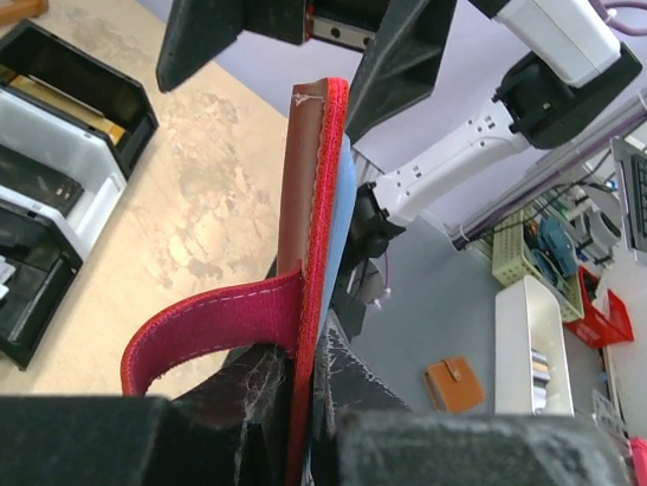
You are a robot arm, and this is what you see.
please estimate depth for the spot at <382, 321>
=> 720mm.
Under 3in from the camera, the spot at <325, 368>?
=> No.
